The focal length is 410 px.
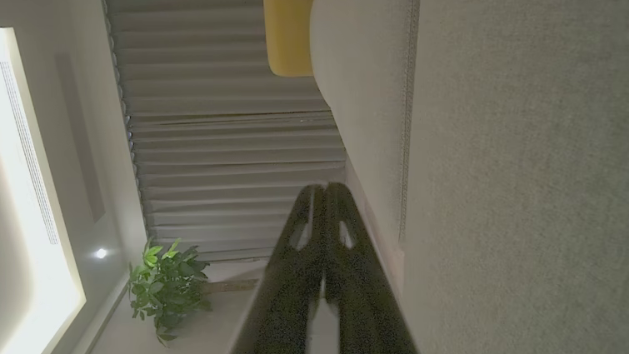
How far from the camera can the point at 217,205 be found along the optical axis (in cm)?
416.8

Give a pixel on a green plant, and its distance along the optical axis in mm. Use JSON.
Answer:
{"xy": [166, 284], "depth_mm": 3381}

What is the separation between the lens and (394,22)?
0.563 m

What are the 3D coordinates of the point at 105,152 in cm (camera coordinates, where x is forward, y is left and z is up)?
(386.5, 196.5, 23.6)

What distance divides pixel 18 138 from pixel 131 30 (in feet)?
4.427

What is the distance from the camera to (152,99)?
3.760m

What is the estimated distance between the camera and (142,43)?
358.5 centimetres

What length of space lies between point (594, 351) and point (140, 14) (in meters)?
3.993

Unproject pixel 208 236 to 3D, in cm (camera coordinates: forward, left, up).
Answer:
(428.7, 109.5, -62.0)

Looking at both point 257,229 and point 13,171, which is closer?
point 13,171

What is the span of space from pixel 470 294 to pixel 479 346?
0.031 meters

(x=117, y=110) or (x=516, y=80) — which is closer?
(x=516, y=80)

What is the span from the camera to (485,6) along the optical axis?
226 mm

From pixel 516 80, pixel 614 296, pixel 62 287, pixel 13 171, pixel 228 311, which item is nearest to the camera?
pixel 614 296

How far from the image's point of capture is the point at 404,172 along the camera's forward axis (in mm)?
622

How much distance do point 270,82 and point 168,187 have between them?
1.461 meters

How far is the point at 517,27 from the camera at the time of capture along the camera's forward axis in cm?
19.4

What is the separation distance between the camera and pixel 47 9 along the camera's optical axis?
3.119m
